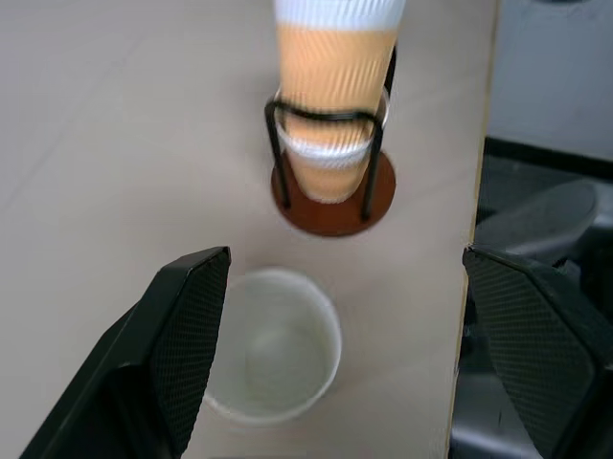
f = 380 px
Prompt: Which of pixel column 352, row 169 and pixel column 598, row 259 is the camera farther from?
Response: Pixel column 598, row 259

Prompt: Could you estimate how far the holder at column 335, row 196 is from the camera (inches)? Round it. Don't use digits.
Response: Twelve inches

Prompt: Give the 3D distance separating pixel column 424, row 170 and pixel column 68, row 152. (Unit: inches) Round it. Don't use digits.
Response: Thirteen inches

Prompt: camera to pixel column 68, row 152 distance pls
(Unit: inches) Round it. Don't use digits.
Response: Fourteen inches

